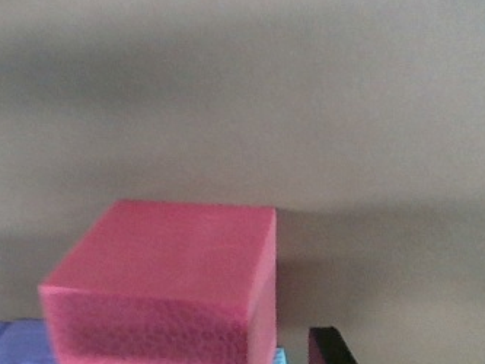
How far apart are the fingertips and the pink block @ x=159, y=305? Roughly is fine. 0.02 m
